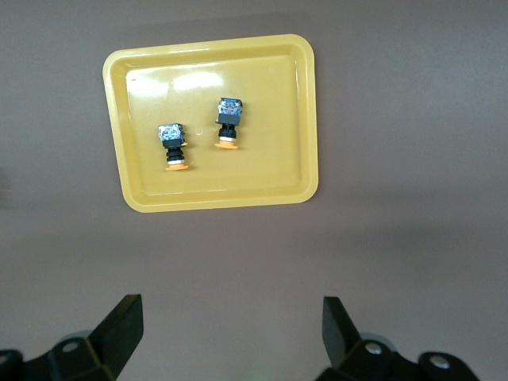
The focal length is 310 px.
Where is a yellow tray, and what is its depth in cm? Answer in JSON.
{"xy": [173, 83], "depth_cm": 51.3}
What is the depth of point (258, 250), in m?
0.569
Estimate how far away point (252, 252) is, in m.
0.570
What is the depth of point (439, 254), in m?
0.555
